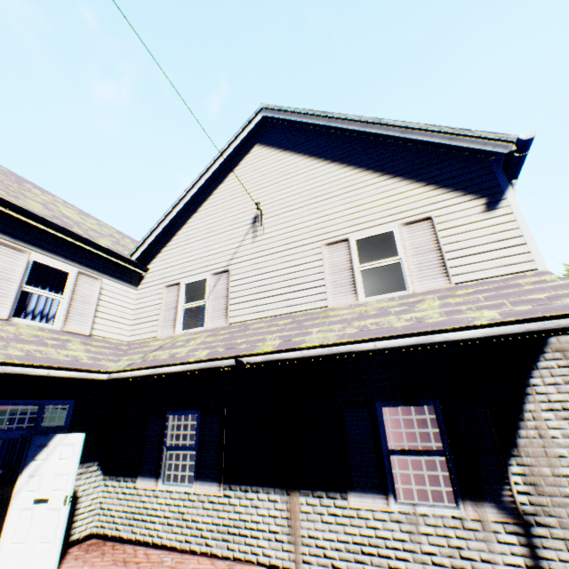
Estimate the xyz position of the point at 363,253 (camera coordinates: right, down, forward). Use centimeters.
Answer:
(239, -93, 865)

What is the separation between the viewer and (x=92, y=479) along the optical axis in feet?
22.7

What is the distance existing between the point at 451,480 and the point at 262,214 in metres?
6.79

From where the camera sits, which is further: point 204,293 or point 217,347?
point 204,293

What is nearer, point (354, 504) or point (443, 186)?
point (354, 504)

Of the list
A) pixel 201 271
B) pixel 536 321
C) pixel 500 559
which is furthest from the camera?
pixel 201 271

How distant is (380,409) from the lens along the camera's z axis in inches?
201

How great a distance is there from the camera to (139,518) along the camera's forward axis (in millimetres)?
6363

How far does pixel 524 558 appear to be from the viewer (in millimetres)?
3789

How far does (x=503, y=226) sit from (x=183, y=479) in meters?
11.3

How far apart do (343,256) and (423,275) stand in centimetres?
170

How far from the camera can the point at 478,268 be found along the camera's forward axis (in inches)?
205

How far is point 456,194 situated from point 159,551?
378 inches

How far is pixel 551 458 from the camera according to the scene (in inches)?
158

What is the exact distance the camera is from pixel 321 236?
272 inches

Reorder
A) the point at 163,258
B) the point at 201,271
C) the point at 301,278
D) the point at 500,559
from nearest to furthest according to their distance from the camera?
1. the point at 500,559
2. the point at 301,278
3. the point at 201,271
4. the point at 163,258

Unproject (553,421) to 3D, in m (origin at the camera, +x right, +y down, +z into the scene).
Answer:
(3.90, 1.99, 4.12)

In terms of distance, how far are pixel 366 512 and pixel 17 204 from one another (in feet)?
31.1

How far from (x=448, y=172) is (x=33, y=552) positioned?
10981mm

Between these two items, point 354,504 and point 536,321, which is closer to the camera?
point 536,321

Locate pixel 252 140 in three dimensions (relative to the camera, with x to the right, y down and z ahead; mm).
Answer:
(-1032, -4696, 9305)

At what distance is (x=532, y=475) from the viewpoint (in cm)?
402

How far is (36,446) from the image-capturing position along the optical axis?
5934 millimetres
